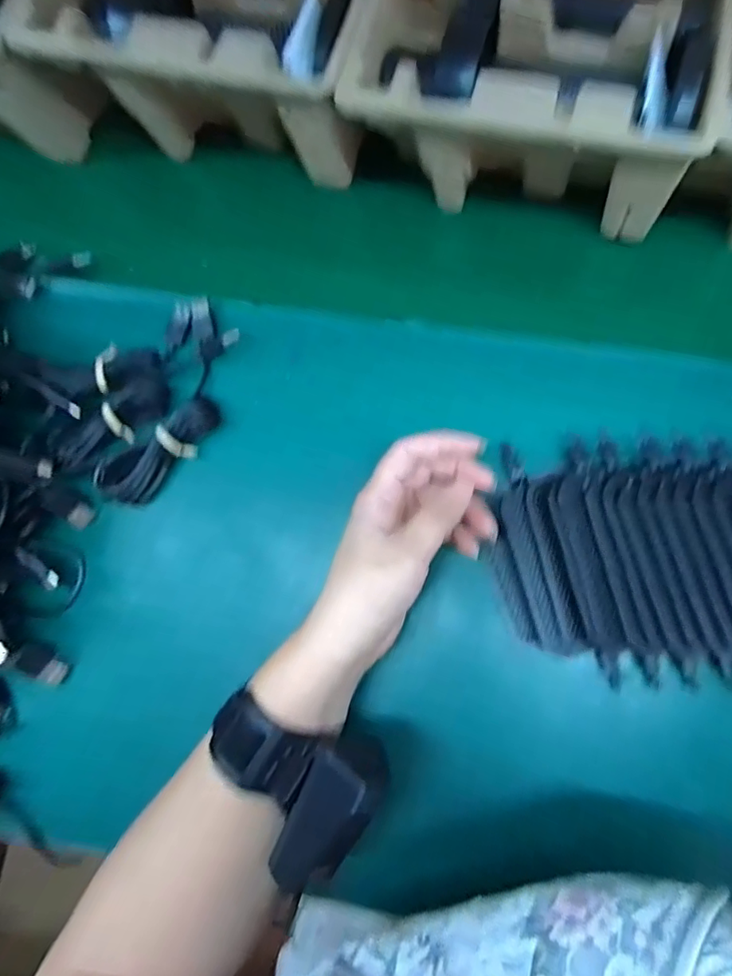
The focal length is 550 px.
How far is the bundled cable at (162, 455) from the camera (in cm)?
37.2
